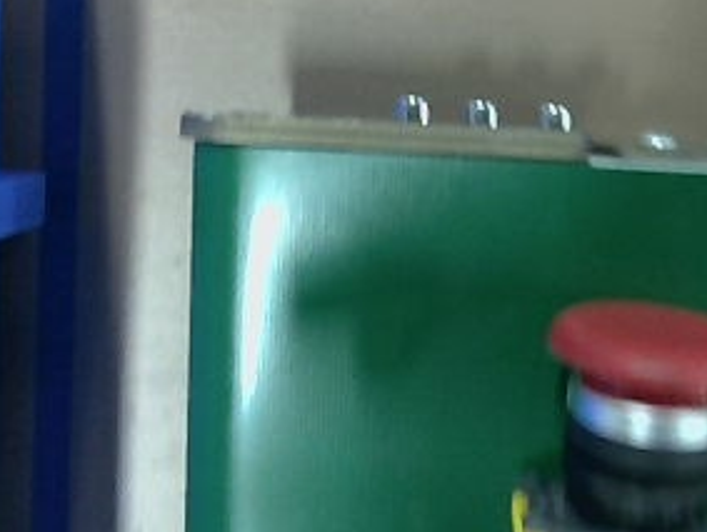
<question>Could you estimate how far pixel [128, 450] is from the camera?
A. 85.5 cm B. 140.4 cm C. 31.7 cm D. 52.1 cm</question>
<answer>C. 31.7 cm</answer>
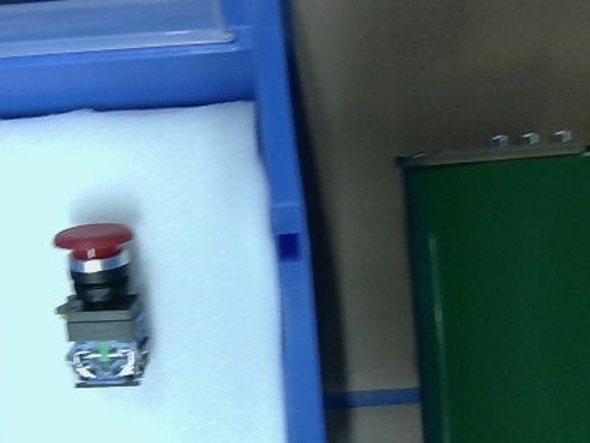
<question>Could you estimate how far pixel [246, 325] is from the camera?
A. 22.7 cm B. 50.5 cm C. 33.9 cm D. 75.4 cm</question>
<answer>C. 33.9 cm</answer>
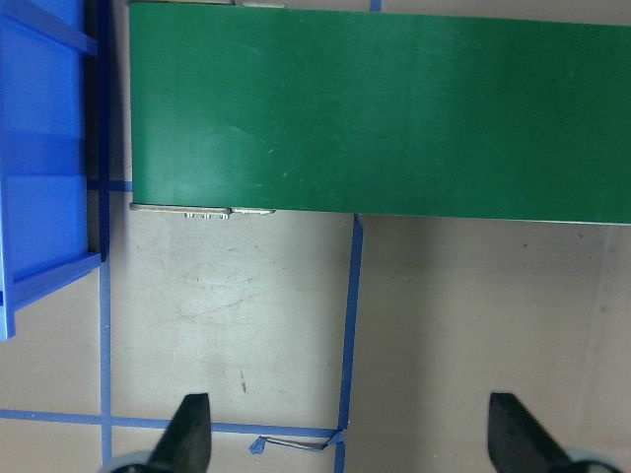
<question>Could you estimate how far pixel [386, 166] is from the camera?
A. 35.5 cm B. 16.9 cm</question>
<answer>A. 35.5 cm</answer>
